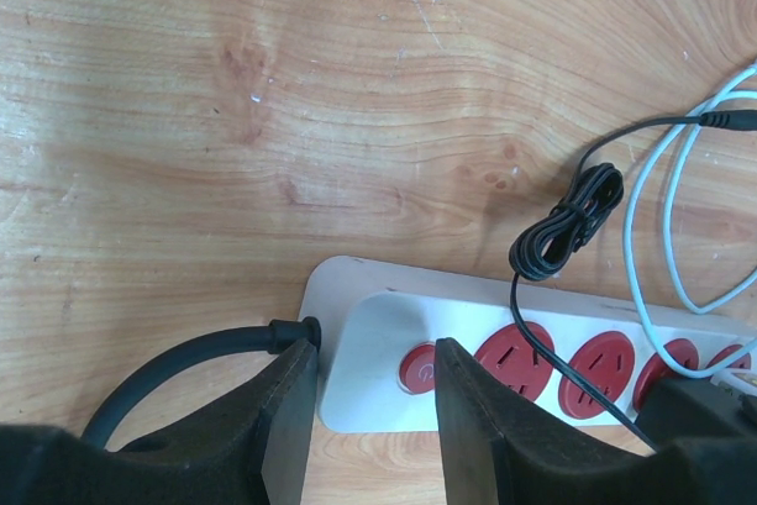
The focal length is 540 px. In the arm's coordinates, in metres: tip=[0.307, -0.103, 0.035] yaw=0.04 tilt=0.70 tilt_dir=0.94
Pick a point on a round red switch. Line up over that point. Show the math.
Round red switch: pixel (418, 363)
Where the gripper would land: (376, 342)
Gap right in the image ≈ 0.012 m
Gap up in the image ≈ -0.007 m
Image right, in the arm's axes = (cos(yaw), sin(yaw)) = (cos(0.04), sin(0.04)) = (0.999, 0.040)
Image up, in the arm's axes = (-sin(yaw), cos(yaw)) = (-0.040, 0.999)
Move = gap right × image right + gap up × image up = 0.012 × (0.999, 0.040) + (-0.007) × (-0.040, 0.999) = (0.012, -0.007) m
New position = tip + move = (0.307, -0.103) + (0.012, -0.007) = (0.319, -0.110) m
Distance to move = √(0.012² + (-0.007)²) = 0.014 m
Lined up before the move (within 0.02 m)? 0.014 < 0.02, so yes
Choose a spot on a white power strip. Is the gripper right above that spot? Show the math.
White power strip: pixel (389, 308)
Where the gripper would land: (376, 342)
Gap right in the image ≈ 0.002 m
Gap up in the image ≈ 0.011 m
Image right, in the arm's axes = (cos(yaw), sin(yaw)) = (cos(0.04), sin(0.04)) = (0.999, 0.040)
Image up, in the arm's axes = (-sin(yaw), cos(yaw)) = (-0.040, 0.999)
Move = gap right × image right + gap up × image up = 0.002 × (0.999, 0.040) + 0.011 × (-0.040, 0.999) = (0.002, 0.011) m
New position = tip + move = (0.307, -0.103) + (0.002, 0.011) = (0.309, -0.092) m
Distance to move = √(0.002² + 0.011²) = 0.011 m
Lined up (within 0.02 m)? 0.011 < 0.02, so yes
